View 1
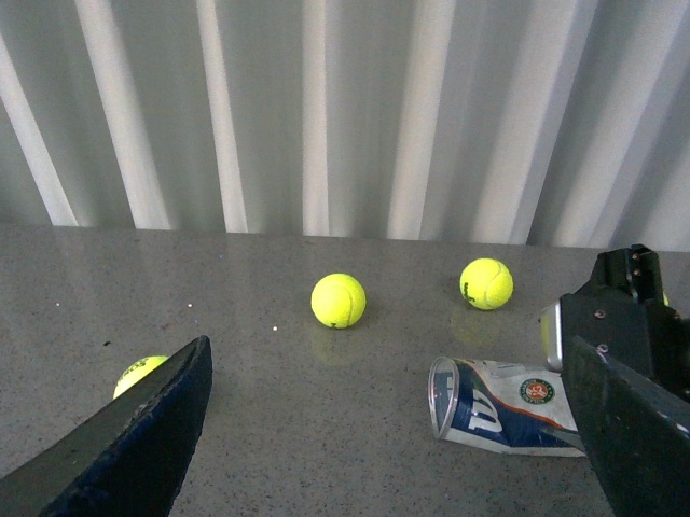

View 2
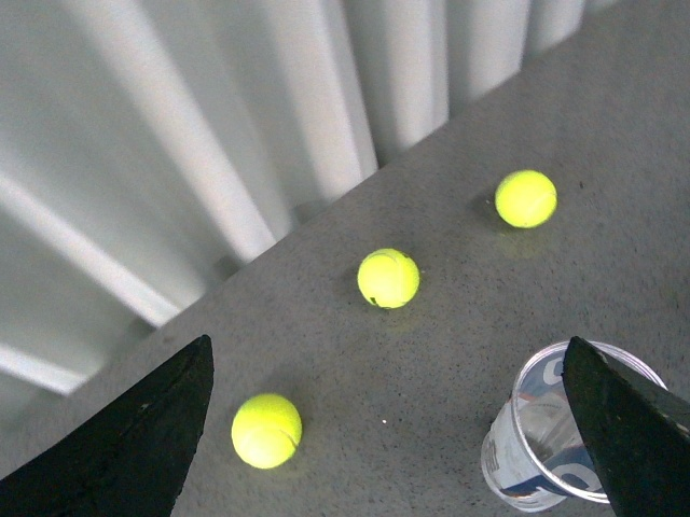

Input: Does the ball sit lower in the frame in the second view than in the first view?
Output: Yes.
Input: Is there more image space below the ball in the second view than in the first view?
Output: No.
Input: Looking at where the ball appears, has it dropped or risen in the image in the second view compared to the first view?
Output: Dropped.
